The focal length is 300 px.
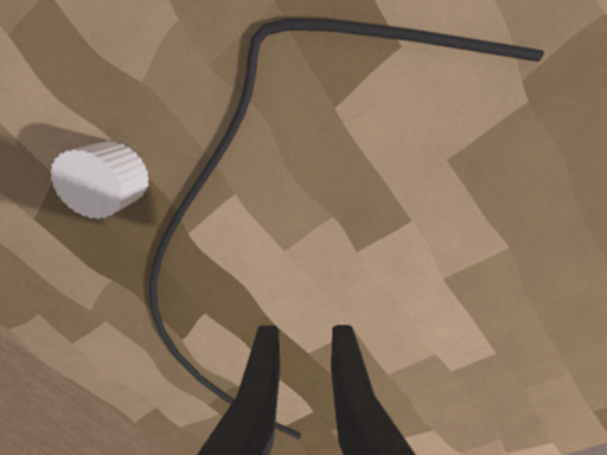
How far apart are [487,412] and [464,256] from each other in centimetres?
14.1

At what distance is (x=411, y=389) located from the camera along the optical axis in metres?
0.221

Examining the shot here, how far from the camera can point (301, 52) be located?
0.135 metres

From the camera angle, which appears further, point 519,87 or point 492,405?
point 492,405

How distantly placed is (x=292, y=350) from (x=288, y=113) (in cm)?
15.5

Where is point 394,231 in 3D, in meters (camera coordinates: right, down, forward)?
(0.051, 0.002, 0.169)

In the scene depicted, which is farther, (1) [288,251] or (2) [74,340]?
(2) [74,340]

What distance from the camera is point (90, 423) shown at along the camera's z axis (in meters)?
1.740

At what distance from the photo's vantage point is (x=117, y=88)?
14.6cm

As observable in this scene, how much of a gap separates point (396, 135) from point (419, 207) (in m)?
0.041

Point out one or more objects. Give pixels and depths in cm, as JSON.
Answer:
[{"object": "cap", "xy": [98, 178], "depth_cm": 14.1}]

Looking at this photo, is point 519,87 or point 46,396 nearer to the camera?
point 519,87

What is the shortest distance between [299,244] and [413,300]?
79mm

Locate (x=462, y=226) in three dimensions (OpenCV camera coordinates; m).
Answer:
(0.087, 0.000, 0.165)

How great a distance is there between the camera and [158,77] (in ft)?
0.469

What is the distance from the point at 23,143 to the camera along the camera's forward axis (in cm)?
16.1

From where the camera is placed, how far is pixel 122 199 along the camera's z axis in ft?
0.477

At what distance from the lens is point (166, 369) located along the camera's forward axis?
0.228 meters
